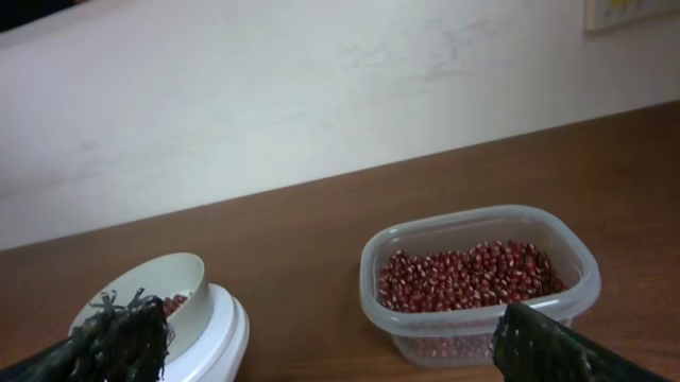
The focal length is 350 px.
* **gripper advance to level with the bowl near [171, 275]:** 22.2 cm.
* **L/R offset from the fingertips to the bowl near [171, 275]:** Left by 17.7 cm.
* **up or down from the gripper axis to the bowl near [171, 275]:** Down.
